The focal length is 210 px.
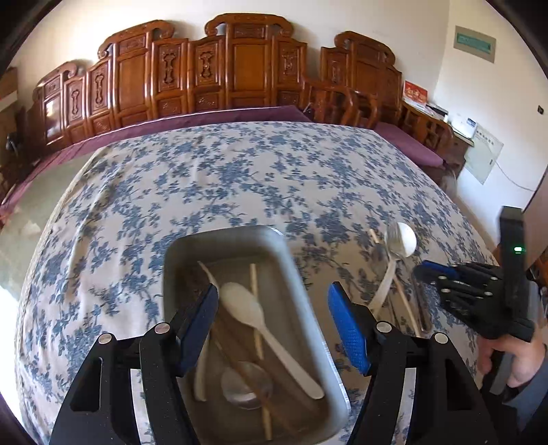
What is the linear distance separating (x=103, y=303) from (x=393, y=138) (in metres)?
1.288

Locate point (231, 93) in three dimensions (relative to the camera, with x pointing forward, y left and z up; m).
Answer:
(1.008, 0.243, 0.808)

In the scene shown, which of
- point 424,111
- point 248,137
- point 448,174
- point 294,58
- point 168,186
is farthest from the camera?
point 448,174

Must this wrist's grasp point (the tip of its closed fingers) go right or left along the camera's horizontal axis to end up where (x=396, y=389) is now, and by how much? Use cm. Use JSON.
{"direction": "right", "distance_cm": 3.8}

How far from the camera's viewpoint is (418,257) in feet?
0.920

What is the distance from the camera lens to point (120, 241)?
252 millimetres

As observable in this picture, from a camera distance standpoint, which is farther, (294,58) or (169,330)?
(294,58)

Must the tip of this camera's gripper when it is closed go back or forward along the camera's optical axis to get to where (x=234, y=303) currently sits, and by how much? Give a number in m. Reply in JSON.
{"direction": "forward", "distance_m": 0.069}

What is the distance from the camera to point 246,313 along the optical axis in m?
0.191

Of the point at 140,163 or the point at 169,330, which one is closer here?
the point at 169,330

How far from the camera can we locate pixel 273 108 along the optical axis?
106.6 cm

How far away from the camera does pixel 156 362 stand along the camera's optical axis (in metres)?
0.054

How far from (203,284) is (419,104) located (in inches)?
77.85

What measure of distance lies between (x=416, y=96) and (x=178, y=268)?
197.6 centimetres

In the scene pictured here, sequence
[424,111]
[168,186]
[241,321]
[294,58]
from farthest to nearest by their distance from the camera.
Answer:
1. [424,111]
2. [294,58]
3. [168,186]
4. [241,321]

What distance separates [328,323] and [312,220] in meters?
0.156

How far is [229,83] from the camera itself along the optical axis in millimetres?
971

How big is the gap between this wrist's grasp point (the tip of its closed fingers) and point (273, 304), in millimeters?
97

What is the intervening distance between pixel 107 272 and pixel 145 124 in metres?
1.075

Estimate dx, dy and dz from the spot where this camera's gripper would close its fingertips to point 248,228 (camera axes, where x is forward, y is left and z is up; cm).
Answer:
(8.8, 2.6, 4.0)

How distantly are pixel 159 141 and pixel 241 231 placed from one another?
452 mm

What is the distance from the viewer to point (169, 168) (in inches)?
15.16

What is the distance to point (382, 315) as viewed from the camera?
21.6 cm

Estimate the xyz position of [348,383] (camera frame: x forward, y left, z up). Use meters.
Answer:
(0.162, -0.075, -0.151)

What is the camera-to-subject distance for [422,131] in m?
1.057

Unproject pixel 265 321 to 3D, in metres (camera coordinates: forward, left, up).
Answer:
(0.203, 0.009, -0.091)

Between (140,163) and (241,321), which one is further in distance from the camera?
(140,163)
